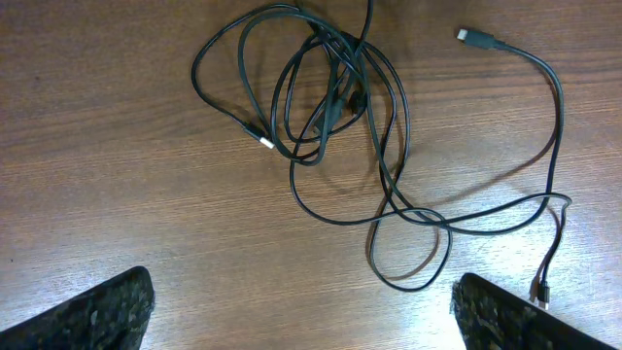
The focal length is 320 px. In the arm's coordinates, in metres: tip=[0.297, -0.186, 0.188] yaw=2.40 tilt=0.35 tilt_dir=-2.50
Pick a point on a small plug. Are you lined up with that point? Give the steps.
Small plug: pixel (542, 286)
Going straight down, the gripper lands at: (296, 189)
Offset right in the image ≈ 0.254 m
Offset up in the image ≈ -0.101 m
Image right, in the arm's axes = (cos(yaw), sin(yaw)) = (cos(2.40), sin(2.40)) = (-0.737, 0.675)
Image up, in the arm's axes = (-sin(yaw), cos(yaw)) = (-0.675, -0.737)
Move = offset right × image right + offset up × image up = 0.254 × (-0.737, 0.675) + (-0.101) × (-0.675, -0.737) = (-0.119, 0.246) m
New position = tip + move = (0.297, -0.186) + (-0.119, 0.246) = (0.178, 0.060) m
Distance to move = √((-0.119)² + 0.246²) = 0.273 m
Lined up (within 0.02 m)? 0.273 ≥ 0.02, so no
